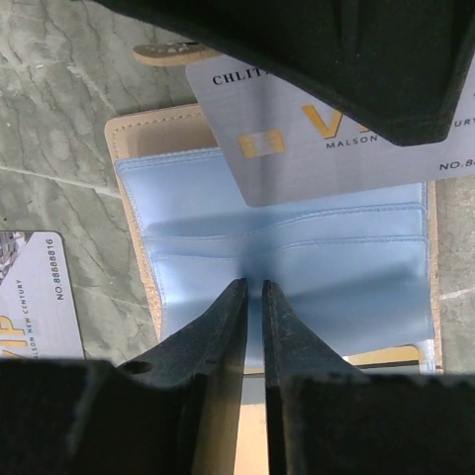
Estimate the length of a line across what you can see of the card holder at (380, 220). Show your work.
Actual span ≈ 9.5 cm
Opposite edges: (147, 247), (424, 218)
Span in the image = √((424 − 147)² + (247 − 218)²) = 279 px
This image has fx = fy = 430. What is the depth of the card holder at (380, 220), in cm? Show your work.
Distance from the camera = focal length × actual span ÷ span in the image = 430 × 9.5 ÷ 279 = 14.6 cm
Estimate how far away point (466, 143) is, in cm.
11.1
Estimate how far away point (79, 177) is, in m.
0.151
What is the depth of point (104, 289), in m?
0.164
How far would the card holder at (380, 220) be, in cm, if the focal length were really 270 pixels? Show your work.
Distance from the camera = focal length × actual span ÷ span in the image = 270 × 9.5 ÷ 279 = 9.2 cm
